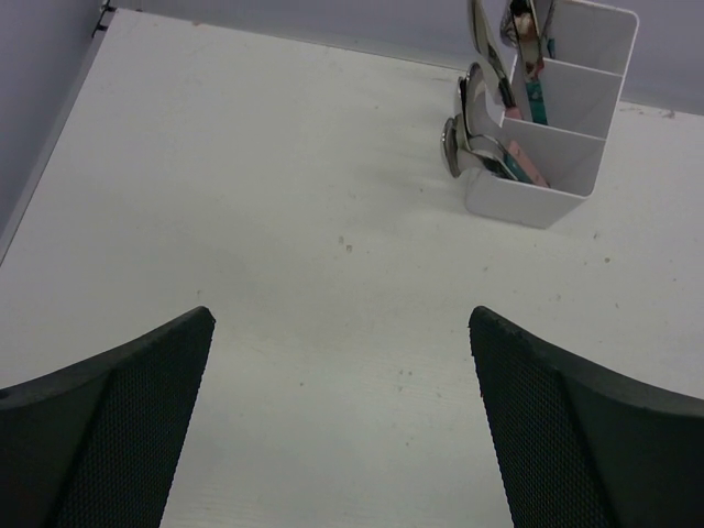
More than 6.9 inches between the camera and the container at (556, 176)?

yes

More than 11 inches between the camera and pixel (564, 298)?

yes

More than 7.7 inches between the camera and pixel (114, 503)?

no

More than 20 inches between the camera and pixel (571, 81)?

no

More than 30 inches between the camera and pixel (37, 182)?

no

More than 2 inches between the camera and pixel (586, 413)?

yes

